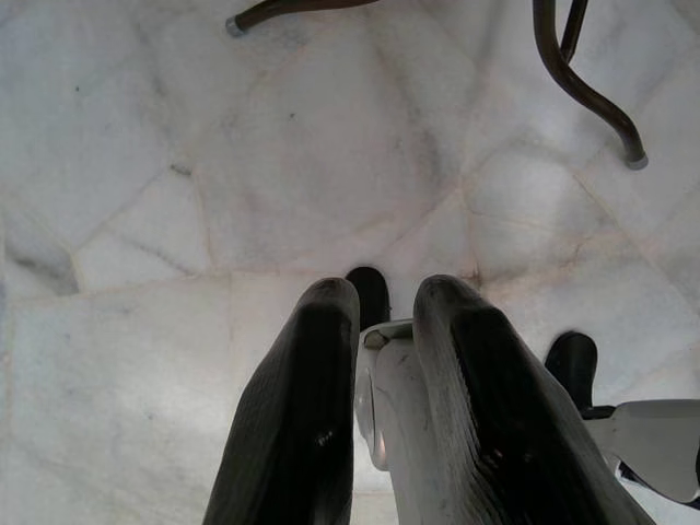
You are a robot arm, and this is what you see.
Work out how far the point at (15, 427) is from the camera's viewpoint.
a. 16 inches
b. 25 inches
b
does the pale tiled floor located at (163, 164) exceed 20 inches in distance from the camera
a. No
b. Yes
b
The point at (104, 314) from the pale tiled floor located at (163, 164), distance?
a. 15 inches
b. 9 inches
b
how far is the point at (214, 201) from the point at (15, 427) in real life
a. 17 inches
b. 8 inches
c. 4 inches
a
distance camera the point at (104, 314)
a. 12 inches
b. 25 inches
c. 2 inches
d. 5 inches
b
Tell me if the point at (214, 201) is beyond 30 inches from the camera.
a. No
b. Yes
a
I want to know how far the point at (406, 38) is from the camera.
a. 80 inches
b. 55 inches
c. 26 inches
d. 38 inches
c
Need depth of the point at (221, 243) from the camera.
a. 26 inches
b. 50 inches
a
